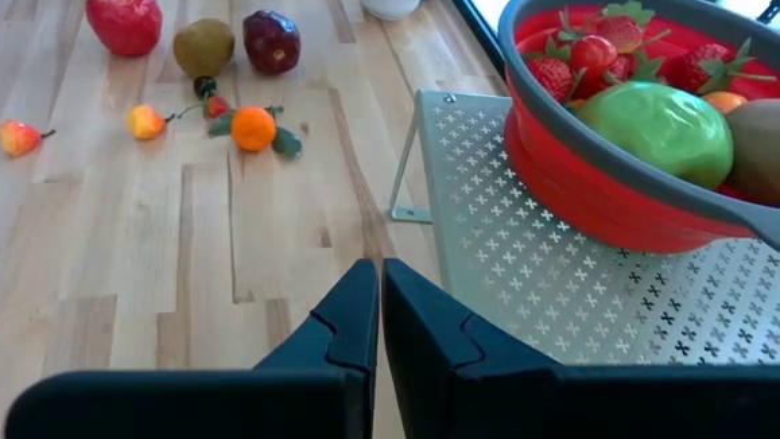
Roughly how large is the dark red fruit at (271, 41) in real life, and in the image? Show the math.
Physical size ≈ 7.0 cm
Edge pixels: (271, 11), (271, 74)
Size in pixels = 74 − 11 = 63 px
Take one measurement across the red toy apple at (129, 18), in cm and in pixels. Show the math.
Physical size ≈ 7.5 cm
Edge pixels: (88, 18), (160, 18)
Size in pixels = 160 − 88 = 72 px
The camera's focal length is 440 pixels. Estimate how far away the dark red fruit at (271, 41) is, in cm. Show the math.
Distance = focal length × physical size / size in pixels = 440 × 7.0 / 63 = 48.9 cm
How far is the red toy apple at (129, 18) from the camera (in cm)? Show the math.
Distance = focal length × physical size / size in pixels = 440 × 7.5 / 72 = 45.8 cm
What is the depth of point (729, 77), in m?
0.260
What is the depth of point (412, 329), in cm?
7.5
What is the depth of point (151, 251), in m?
0.366
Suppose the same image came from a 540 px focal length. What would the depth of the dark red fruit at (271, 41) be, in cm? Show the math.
Distance = focal length × physical size / size in pixels = 540 × 7.0 / 63 = 60.0 cm
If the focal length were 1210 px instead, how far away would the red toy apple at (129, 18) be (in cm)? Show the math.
Distance = focal length × physical size / size in pixels = 1210 × 7.5 / 72 = 126.0 cm
